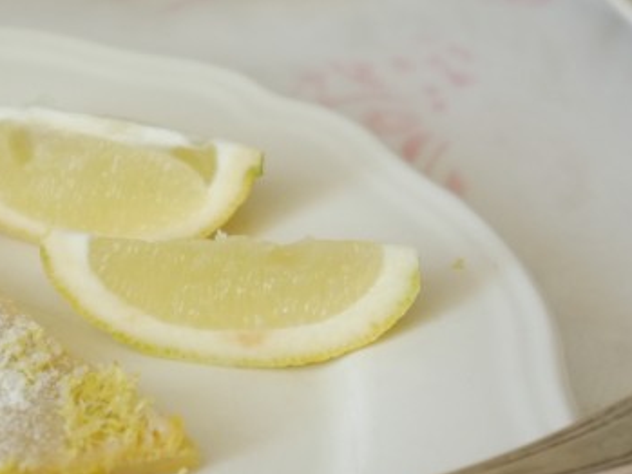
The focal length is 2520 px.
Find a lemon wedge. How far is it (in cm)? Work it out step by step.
Location: (236, 295)
Endpoints: (51, 281), (410, 303)
Size in pixels = √((410 - 51)² + (303 - 281)²) = 360 px
Physical size ≈ 6.0 cm
Distance from the camera = focal length · physical size / size in pixels = 2520 · 6.0 / 360 = 42.0 cm
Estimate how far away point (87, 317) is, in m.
0.420
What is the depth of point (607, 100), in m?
0.500
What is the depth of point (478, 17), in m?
0.527
